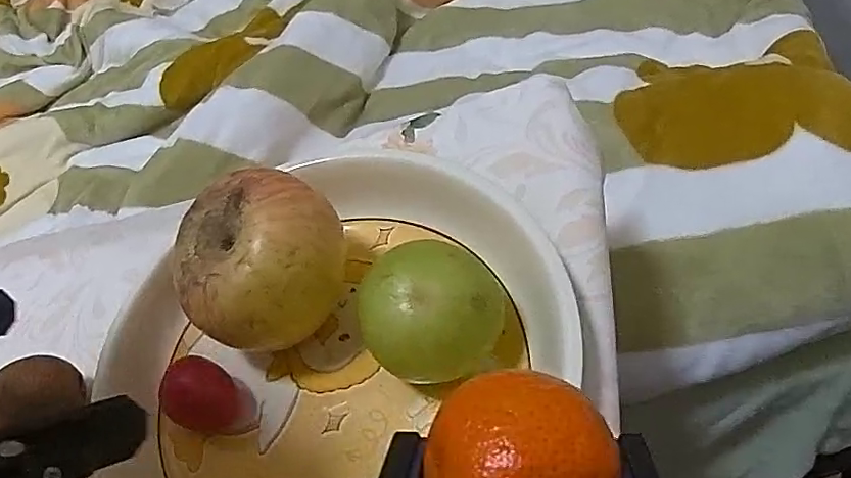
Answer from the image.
Would making a life-size cutout of the large apple at x=259, y=250 as large as the small red fruit at x=203, y=398 really is require scaling it down?
yes
If this photo were printed on thin paper and viewed from the back against a light, which side would the large apple at x=259, y=250 be on, right or left?
right
Is there more horizontal room between the small red fruit at x=203, y=398 and the left edge of the photo than between it and the right edge?
no
If the large apple at x=259, y=250 were tagged 'small' and the orange at x=521, y=463 tagged 'large', would the tags be wrong?
yes
If the green fruit at x=430, y=305 were moved halfway toward the large apple at x=259, y=250, would it then be right of the large apple at x=259, y=250 in the camera's view?
yes
Plotting raw top-origin pixel (x, y) centers on a standard y-up chart, which point sits nearer the chart's bottom, the small red fruit at x=203, y=398 or the green fruit at x=430, y=305?
the green fruit
